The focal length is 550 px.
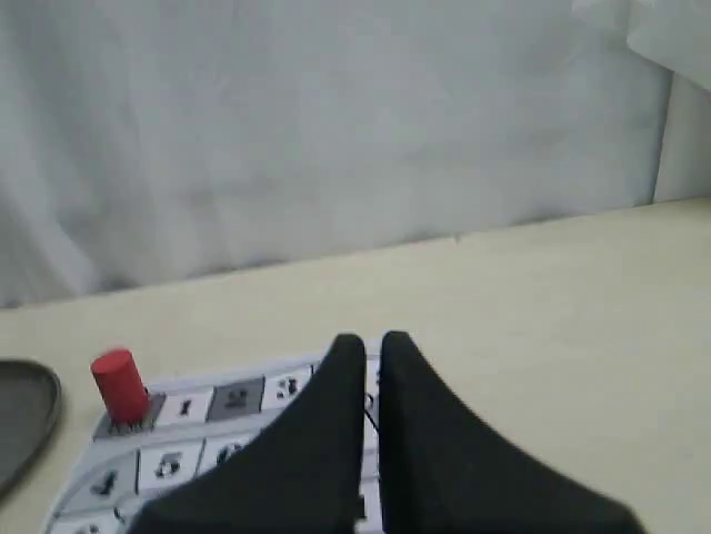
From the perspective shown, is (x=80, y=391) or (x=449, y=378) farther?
(x=80, y=391)

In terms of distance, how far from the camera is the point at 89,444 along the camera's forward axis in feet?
1.539

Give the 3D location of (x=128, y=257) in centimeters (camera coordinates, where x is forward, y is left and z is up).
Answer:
(73.5, 30.2, -1.7)

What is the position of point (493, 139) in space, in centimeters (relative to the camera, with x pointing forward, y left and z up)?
(69.7, -17.7, 13.4)

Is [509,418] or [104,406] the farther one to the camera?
[104,406]

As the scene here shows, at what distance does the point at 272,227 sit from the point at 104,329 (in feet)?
0.772

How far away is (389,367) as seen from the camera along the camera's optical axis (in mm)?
98

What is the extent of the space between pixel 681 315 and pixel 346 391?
0.513 meters

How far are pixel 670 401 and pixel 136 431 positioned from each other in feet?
1.406

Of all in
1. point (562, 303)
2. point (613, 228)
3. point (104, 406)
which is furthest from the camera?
point (613, 228)

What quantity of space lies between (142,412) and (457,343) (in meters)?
0.292

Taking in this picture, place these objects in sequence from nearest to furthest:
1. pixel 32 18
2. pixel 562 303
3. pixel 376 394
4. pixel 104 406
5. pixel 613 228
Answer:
pixel 376 394 → pixel 104 406 → pixel 562 303 → pixel 32 18 → pixel 613 228

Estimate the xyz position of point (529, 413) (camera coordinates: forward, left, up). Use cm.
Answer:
(41.9, -13.3, -12.8)

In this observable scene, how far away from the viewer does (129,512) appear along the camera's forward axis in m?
0.396

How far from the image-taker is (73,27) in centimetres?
61.2

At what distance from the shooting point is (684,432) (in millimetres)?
381

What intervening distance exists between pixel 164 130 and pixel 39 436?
36.3 cm

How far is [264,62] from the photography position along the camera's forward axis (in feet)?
2.105

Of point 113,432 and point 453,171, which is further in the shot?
point 453,171

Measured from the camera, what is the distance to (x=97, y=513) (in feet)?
1.313

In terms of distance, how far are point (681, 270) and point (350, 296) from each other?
350 mm

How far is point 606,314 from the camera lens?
52.3 cm

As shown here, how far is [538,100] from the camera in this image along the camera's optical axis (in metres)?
0.681
